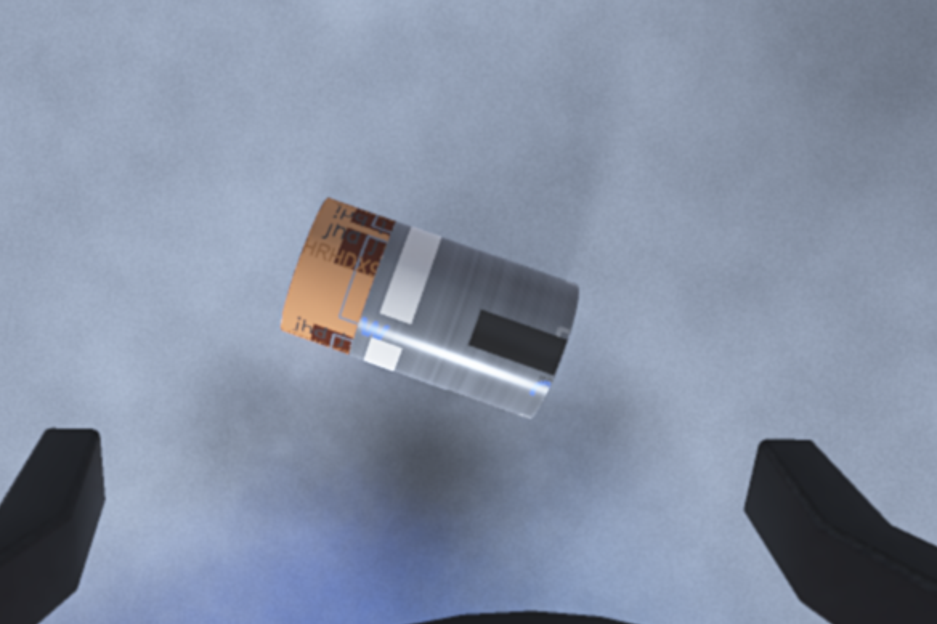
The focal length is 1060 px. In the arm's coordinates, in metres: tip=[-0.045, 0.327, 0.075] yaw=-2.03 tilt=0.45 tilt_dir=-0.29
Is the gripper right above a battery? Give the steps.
Battery: pixel (430, 308)
Spot straight below the gripper: (417, 415)
Error right in the picture ≈ 0.002 m
Error up in the picture ≈ 0.025 m
Picture right, in the arm's axes = (cos(yaw), sin(yaw)) = (cos(-2.03), sin(-2.03)) = (-0.443, -0.896)
Picture up, in the arm's axes = (-sin(yaw), cos(yaw)) = (0.896, -0.443)
Move = error right * picture right + error up * picture up = 0.002 * (-0.443, -0.896) + 0.025 * (0.896, -0.443) = (0.022, -0.013) m
New position = tip + move = (-0.045, 0.327) + (0.022, -0.013) = (-0.023, 0.314) m
Length of the move = sqrt(0.022^2 + (-0.013)^2) = 0.026 m
Lined up (within 0.02 m)? 0.026 >= 0.02, so no
